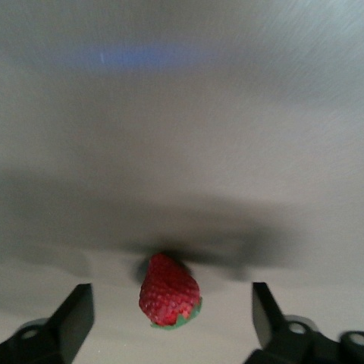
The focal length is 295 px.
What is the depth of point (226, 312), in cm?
19.0
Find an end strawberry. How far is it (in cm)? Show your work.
Location: (169, 292)
Edges: (147, 262), (186, 322)
Size in pixels = √((186 - 147)² + (322 - 262)²) = 72 px
True size ≈ 3.7 cm
Depth = focal length · true size / size in pixels = 295 · 3.7 / 72 = 15.2 cm
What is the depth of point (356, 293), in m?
0.174
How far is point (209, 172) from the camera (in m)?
0.133
